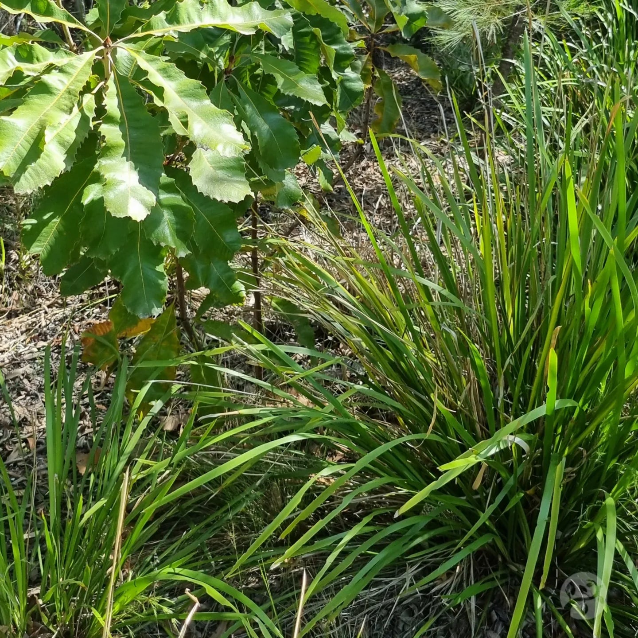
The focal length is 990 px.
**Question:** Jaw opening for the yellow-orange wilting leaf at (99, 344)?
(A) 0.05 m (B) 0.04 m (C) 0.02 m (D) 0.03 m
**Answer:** A

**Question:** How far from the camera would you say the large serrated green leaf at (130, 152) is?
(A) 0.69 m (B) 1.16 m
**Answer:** B

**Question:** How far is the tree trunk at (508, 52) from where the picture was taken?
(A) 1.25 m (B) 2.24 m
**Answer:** B

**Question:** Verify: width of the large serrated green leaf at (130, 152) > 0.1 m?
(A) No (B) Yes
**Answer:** A

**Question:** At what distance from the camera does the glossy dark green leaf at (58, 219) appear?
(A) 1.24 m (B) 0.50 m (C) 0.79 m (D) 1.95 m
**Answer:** A

